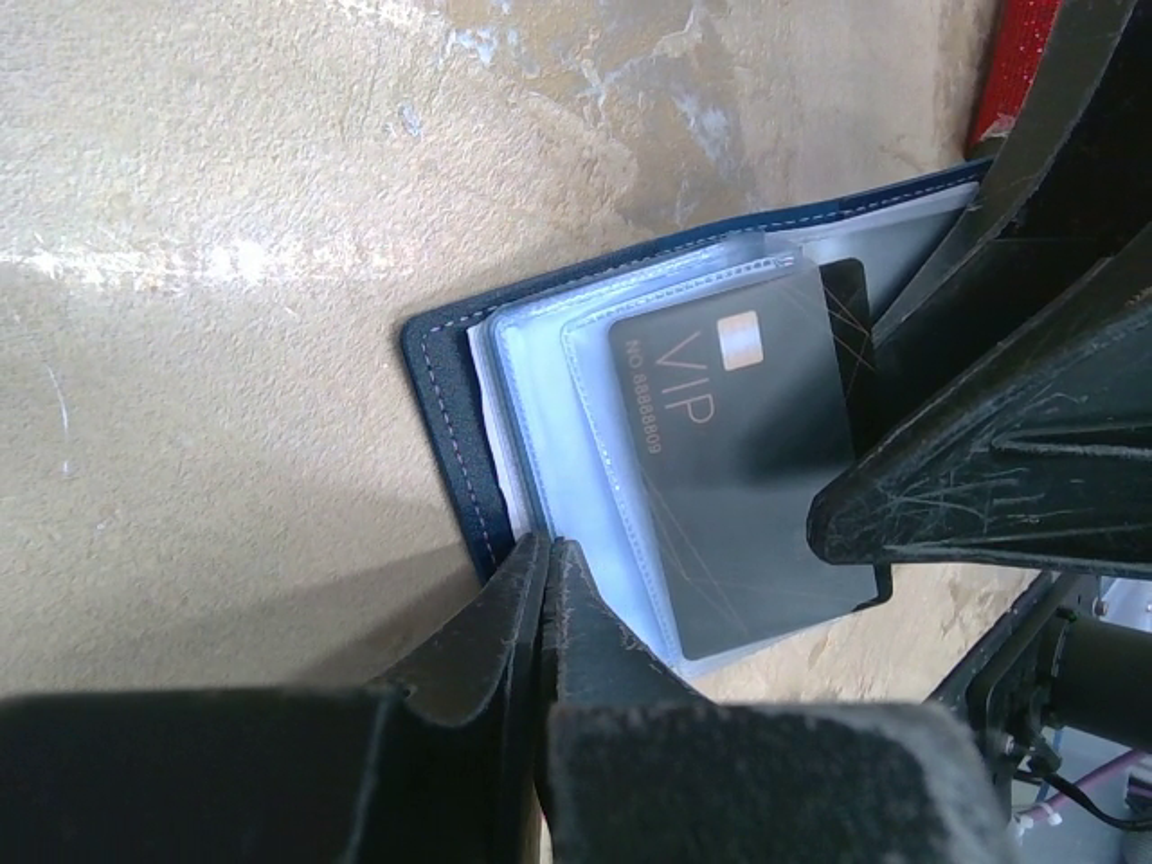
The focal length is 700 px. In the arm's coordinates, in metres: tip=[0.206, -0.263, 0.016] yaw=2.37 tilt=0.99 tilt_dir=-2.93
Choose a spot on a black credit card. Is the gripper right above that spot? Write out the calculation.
Black credit card: pixel (738, 377)
Spot straight below the gripper: (526, 546)
Error right in the picture ≈ 0.030 m
Error up in the picture ≈ 0.038 m
Picture right, in the arm's axes = (cos(yaw), sin(yaw)) = (cos(2.37), sin(2.37)) = (-0.717, 0.697)
Picture up, in the arm's axes = (-sin(yaw), cos(yaw)) = (-0.697, -0.717)
Move = error right × picture right + error up × picture up = 0.030 × (-0.717, 0.697) + 0.038 × (-0.697, -0.717) = (-0.048, -0.006) m
Target = tip + move = (0.206, -0.263) + (-0.048, -0.006) = (0.158, -0.269) m
Length of the move = √((-0.048)² + (-0.006)²) = 0.048 m
Lined up (within 0.02 m)? 0.048 ≥ 0.02, so no
